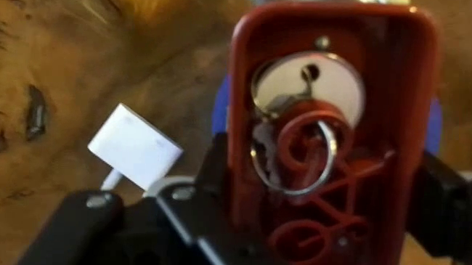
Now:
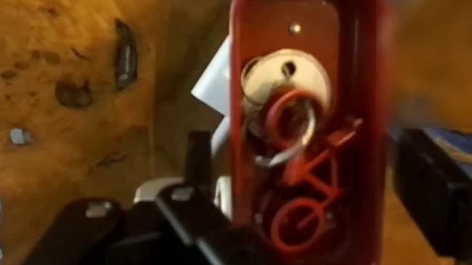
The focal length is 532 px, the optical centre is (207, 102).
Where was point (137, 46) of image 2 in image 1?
[47, 106]
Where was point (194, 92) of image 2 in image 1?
[90, 146]
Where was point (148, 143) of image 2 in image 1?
[52, 183]
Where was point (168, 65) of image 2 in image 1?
[71, 123]
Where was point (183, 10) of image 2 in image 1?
[84, 82]
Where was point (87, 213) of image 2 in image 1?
on the gripper
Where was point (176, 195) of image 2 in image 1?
on the gripper
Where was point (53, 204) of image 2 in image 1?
out of view
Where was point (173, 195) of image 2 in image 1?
on the gripper
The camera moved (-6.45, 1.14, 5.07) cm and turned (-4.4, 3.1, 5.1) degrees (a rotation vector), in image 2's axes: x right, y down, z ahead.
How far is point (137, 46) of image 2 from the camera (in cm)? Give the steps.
Match in image 1: (47, 106)
Lens distortion: small
With the camera's turn undone = (47, 106) rotated by (4.4, -3.1, -5.1) degrees = (14, 81)
Shift in x = 14 − 137 = -123 px
Pixels from centre = 14 − 207 = -193 px
Depth = (focal length × move right − pixels from centre × move ahead) / shift = (532 × (-6.45) − (-193) × 5.07) / (-123) = (-3431.4 − (-978.51)) / (-123) = -2452.89 / (-123) = 19.9 cm
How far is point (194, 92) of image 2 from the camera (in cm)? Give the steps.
Match in image 1: (90, 146)
Lens distortion: small
With the camera's turn undone = (90, 146) rotated by (4.4, -3.1, -5.1) degrees = (63, 117)
Shift in x = 63 − 194 = -131 px
Pixels from centre = 63 − 207 = -144 px
Depth = (focal length × move right − pixels from centre × move ahead) / shift = (532 × (-6.45) − (-144) × 5.07) / (-131) = (-3431.4 − (-730.08)) / (-131) = -2701.32 / (-131) = 20.6 cm
